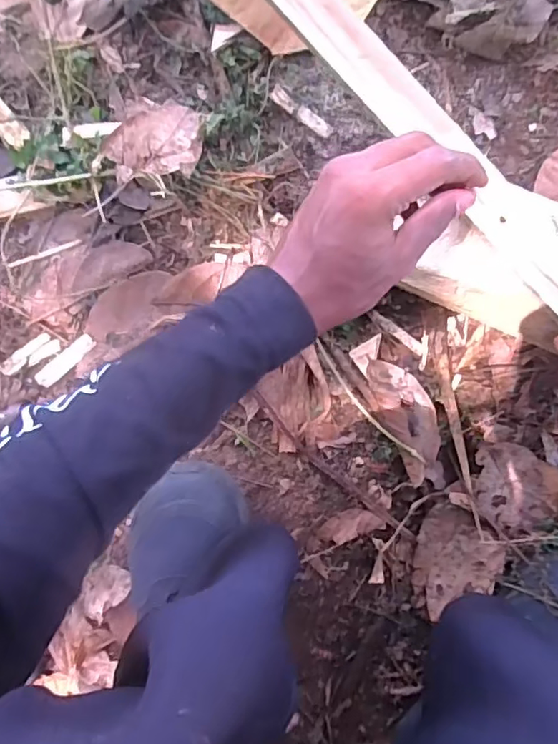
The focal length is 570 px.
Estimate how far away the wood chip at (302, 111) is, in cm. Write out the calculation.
Edges: (271, 89), (330, 136)
Physical span ≈ 6.0 cm
Apparent span = sqrt((330 - 271)^2 + (136 - 89)^2) = 75 px
Distance from the camera = focal length * physical span / apparent span = 570 * 6.0 / 75 = 45.6 cm
